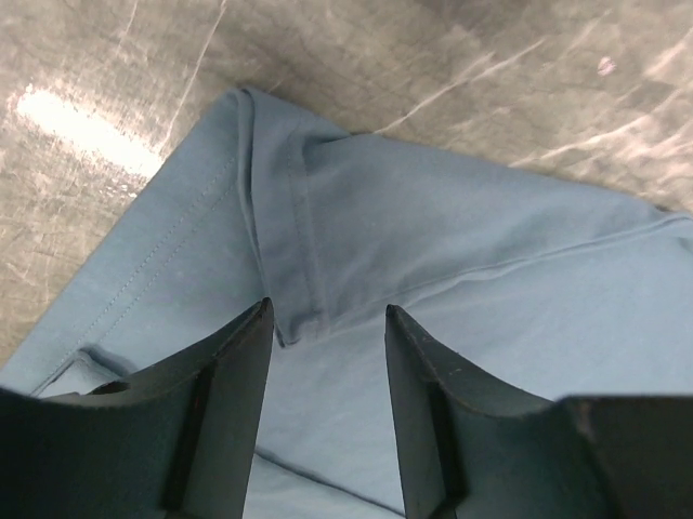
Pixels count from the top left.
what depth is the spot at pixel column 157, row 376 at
0.083m

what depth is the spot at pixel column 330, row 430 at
0.242m

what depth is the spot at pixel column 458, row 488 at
0.062m

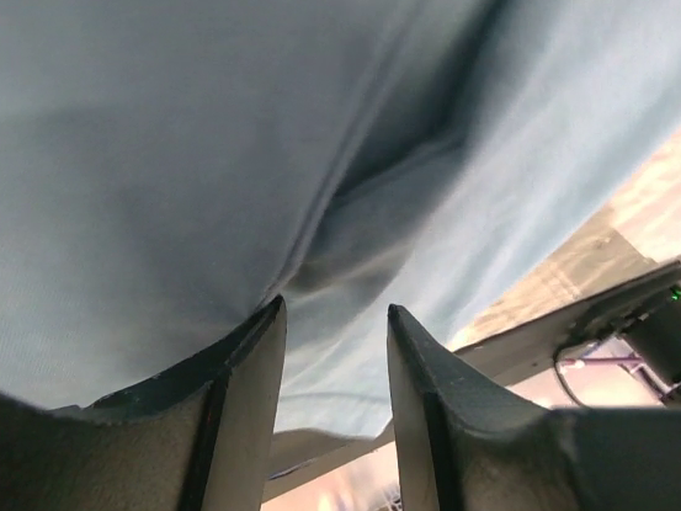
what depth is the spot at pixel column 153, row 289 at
0.121m

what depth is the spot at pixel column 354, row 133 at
0.111m

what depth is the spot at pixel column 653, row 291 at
0.386m

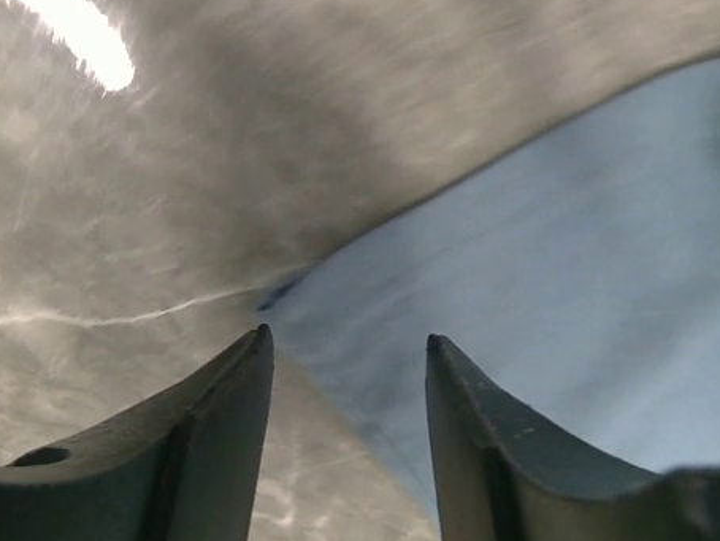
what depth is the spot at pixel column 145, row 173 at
0.142m

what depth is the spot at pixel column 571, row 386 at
0.198m

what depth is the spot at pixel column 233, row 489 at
0.111m

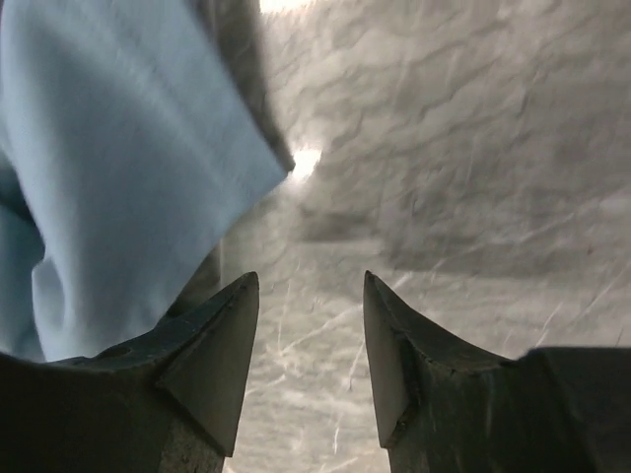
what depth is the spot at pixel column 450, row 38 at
0.109m

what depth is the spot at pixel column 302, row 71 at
0.125m

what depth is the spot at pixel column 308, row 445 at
0.256m

